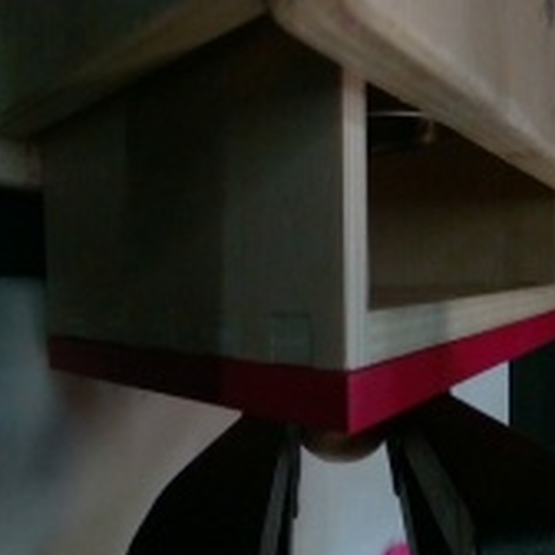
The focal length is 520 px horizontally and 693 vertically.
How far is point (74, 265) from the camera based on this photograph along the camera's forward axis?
12.0cm

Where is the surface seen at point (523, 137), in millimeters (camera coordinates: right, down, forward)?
(47, -20, 96)

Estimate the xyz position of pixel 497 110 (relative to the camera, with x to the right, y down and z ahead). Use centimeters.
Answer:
(3.7, -2.1, 8.5)

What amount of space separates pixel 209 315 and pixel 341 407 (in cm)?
2.8

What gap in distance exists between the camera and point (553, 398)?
45.4cm

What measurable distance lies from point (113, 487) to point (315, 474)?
3.44 inches

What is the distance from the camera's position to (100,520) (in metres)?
0.142

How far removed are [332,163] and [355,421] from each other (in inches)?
1.05

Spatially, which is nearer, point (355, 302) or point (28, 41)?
point (355, 302)

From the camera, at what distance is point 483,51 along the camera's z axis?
0.080m

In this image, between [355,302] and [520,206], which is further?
[520,206]

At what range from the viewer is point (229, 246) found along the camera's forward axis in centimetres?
8.5

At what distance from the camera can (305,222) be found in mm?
74

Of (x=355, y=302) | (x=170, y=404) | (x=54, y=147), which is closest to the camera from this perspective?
(x=355, y=302)

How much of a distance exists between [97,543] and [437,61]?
126mm

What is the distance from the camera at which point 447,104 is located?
0.079 meters

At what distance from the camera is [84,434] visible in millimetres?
139

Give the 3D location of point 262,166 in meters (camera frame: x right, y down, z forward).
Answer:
(-0.002, -0.012, 0.079)

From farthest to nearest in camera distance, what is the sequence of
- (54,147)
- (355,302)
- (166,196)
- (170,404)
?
(170,404) > (54,147) > (166,196) > (355,302)

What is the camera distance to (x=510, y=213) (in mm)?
140

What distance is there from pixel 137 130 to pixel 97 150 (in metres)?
0.015

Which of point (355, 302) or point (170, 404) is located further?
point (170, 404)
